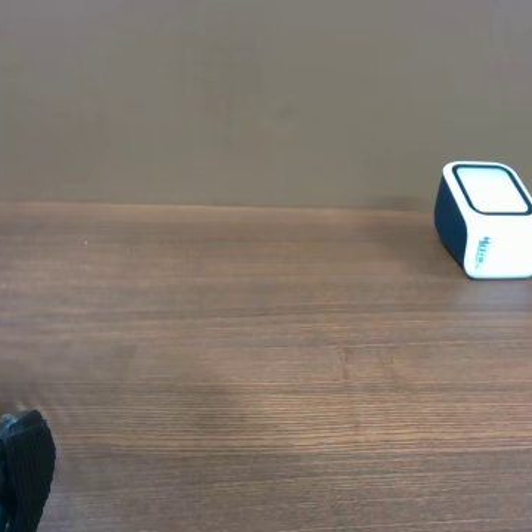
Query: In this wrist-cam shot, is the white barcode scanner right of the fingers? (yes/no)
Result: Yes.
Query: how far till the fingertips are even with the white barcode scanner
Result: 368 mm.
